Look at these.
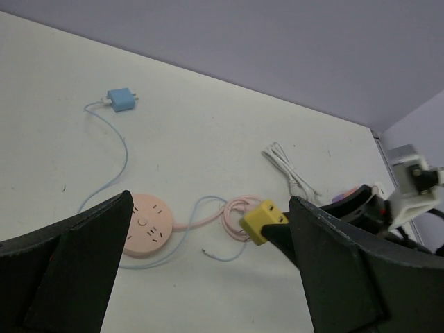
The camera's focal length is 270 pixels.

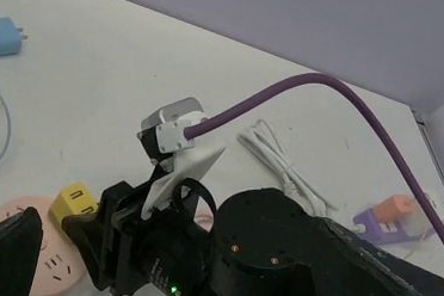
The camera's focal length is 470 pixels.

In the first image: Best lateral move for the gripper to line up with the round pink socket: left.
